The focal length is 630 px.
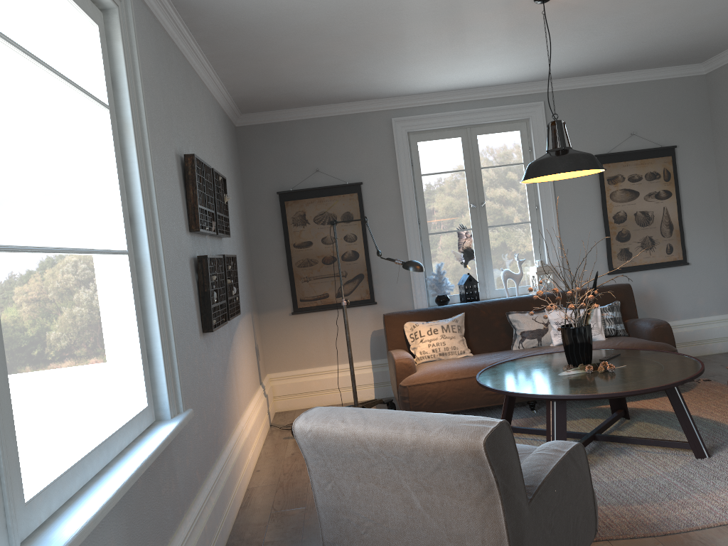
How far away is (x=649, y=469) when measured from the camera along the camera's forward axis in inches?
133

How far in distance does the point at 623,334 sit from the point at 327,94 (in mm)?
3170

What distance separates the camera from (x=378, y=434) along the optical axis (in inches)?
80.1

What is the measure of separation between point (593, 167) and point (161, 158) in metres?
2.35

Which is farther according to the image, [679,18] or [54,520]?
[679,18]

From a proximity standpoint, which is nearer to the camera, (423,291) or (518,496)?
(518,496)

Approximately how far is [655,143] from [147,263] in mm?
5149

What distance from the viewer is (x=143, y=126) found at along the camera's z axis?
2.61m

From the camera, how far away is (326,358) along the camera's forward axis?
5.86 m

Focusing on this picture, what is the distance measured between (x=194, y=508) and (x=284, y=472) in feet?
4.64

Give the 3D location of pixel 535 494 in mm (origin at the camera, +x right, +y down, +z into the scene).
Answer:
(552, 725, 2027)

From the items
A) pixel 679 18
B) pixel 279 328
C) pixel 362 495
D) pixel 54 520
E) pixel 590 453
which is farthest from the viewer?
pixel 279 328

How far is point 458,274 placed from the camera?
595cm

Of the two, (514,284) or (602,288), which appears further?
(514,284)

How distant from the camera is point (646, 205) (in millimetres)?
5942

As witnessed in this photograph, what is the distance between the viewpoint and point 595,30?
4.54 metres

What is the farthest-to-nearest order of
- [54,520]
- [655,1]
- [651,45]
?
1. [651,45]
2. [655,1]
3. [54,520]

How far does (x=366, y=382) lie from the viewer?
5837 mm

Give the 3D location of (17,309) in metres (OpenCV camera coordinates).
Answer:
(-10.55, 1.24, 19.19)

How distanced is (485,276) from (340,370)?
63.8 inches

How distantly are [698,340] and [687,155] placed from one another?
5.80 feet

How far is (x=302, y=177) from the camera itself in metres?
5.82

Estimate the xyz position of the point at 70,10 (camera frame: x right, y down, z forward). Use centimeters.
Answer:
(-115, -101, 247)
